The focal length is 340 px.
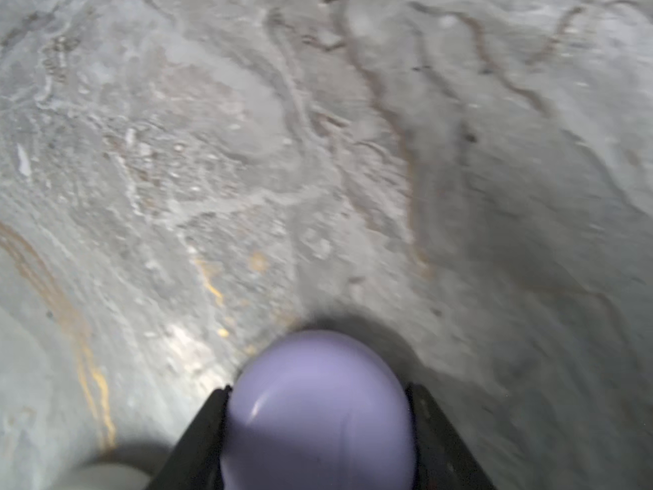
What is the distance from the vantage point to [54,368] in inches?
4.20

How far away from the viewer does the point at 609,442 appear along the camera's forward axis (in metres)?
0.104

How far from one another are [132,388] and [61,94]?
9.9 cm

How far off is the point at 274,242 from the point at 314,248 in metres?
0.013

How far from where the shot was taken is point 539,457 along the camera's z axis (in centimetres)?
10.4

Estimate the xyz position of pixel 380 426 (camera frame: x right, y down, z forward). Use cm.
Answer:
(1.3, 4.0, 8.4)

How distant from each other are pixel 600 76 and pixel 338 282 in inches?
4.32

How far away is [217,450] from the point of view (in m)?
0.086

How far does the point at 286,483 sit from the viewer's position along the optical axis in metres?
0.082

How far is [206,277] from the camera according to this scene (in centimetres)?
10.8

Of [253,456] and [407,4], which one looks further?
[407,4]

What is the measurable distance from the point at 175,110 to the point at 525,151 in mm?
120

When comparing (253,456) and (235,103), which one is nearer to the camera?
(253,456)

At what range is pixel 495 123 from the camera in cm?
11.1

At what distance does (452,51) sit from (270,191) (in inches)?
3.08

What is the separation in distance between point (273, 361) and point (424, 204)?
0.212ft

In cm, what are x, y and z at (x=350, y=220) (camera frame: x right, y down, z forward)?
(0.7, -0.8, 10.9)

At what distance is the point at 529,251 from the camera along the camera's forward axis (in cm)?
10.8

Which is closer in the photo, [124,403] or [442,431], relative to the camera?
[442,431]

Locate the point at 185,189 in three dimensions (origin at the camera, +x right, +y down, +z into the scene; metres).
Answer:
(-0.048, -0.018, 0.111)

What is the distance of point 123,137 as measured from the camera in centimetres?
11.2
